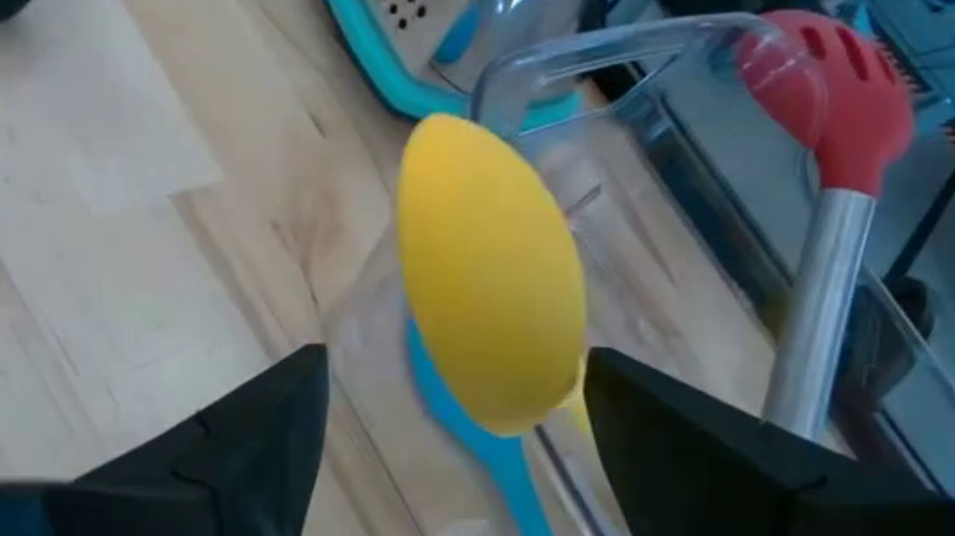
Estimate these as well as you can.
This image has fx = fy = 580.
<question>Distance and direction, both horizontal and vertical, from the gripper's aim to the blue spoon at pixel (503, 465)? Report lengths in centimetres. Count right and up as positive.</question>
<answer>2.3, -7.8</answer>
<question>Distance and direction, both horizontal and vertical, from the gripper's aim to the yellow spoon at pixel (492, 296)? Report lengths in centimetres. Use signs: + is right and up.</question>
<answer>0.2, 2.4</answer>
<question>Distance and direction, both horizontal and vertical, from the gripper's aim to the red slotted spoon at pixel (831, 75)? Report lengths in centimetres. Count right and up as positive.</question>
<answer>14.1, 4.9</answer>
<question>How much reach is still needed along the approach axis to get level with the blue spoon at pixel (503, 465)? Report lengths in centimetres.</question>
<answer>6.9</answer>
<question>How far forward along the gripper's pointing direction does the red slotted spoon at pixel (831, 75) sit relative to the gripper's fingertips? Report lengths in centimetres.</question>
<answer>12.1</answer>
